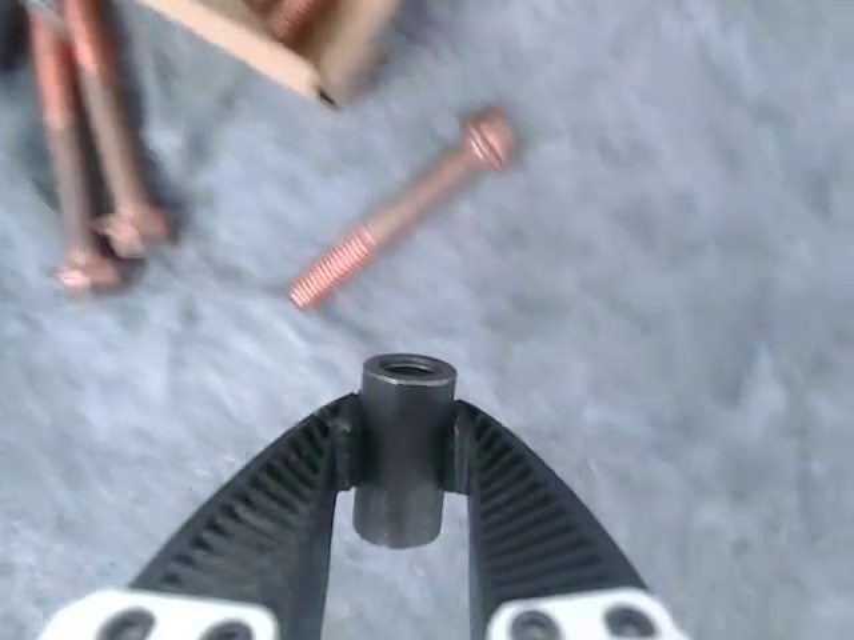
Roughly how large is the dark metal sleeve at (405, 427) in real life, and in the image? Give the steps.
Physical size: about 3.8 cm
Opposite edges: (400, 547), (409, 354)
Size in the image = sqrt((409 - 400)^2 + (547 - 354)^2) = 193 px
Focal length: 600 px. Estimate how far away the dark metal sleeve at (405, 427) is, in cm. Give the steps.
Distance from the camera = focal length * physical size / size in the image = 600 * 3.8 / 193 = 11.8 cm
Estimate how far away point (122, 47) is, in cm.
16.3
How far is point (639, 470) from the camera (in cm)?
18.0
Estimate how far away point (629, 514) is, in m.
0.182
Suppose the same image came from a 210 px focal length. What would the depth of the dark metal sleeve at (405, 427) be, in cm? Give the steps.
Distance from the camera = focal length * physical size / size in the image = 210 * 3.8 / 193 = 4.1 cm
